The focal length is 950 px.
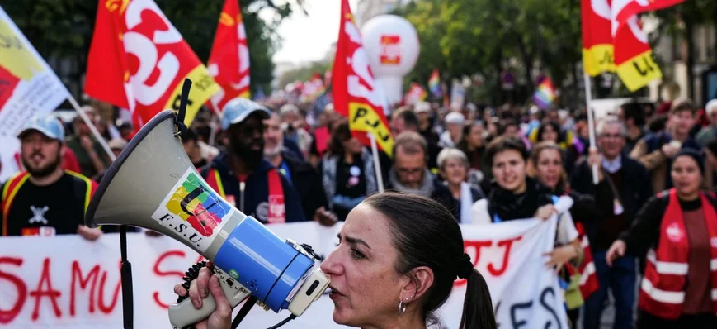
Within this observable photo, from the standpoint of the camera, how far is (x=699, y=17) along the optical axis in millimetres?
24281

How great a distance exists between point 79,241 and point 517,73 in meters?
47.2

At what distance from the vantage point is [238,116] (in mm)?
5082

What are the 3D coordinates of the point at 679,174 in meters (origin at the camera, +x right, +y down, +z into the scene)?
(1.91, 0.06, 5.68)

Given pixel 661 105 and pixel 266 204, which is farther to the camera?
pixel 661 105

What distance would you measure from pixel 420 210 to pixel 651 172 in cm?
700

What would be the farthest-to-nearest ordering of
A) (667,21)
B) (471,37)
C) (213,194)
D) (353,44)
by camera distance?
(471,37) → (667,21) → (353,44) → (213,194)

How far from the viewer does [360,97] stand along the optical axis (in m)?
7.02

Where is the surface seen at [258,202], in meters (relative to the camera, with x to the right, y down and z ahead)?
(-0.52, 0.20, 5.01)

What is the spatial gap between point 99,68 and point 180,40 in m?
0.66

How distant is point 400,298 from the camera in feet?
7.74

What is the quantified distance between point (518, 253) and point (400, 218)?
314cm

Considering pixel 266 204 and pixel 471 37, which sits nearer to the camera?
pixel 266 204

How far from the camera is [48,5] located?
15.7m

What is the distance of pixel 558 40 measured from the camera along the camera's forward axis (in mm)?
34906

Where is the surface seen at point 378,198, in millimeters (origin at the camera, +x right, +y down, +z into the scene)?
(51, 88, 2439)

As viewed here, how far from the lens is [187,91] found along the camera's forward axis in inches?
93.3

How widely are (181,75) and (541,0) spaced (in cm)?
2688

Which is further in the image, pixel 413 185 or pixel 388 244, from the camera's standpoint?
pixel 413 185

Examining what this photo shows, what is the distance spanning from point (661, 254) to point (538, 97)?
17.1 m

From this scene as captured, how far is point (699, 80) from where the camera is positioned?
4338cm

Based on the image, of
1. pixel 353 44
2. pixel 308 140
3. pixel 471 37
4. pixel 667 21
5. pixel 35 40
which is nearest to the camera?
pixel 353 44

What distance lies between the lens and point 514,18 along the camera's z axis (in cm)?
3538
